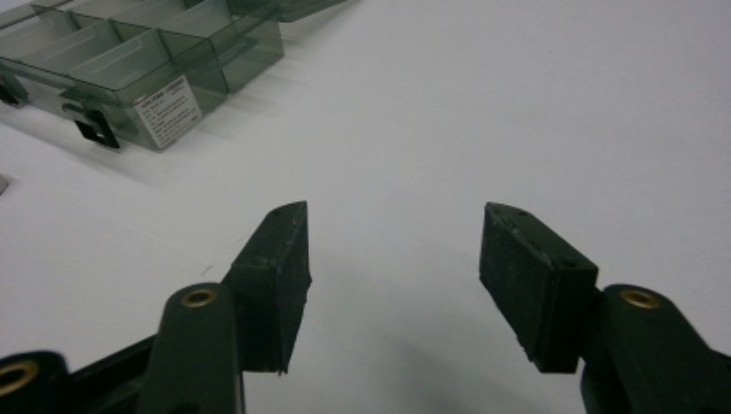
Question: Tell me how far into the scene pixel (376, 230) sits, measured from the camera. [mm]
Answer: Roughly 171 mm from the viewpoint.

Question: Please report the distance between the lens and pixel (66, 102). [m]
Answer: Somewhere near 0.204 m.

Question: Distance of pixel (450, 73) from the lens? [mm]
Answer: Close to 259 mm.

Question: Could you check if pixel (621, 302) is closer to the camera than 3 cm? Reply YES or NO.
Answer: NO

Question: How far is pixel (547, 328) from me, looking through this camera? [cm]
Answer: About 7.2 cm from the camera.

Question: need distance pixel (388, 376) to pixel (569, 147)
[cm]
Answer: It comes to 15.4 cm.

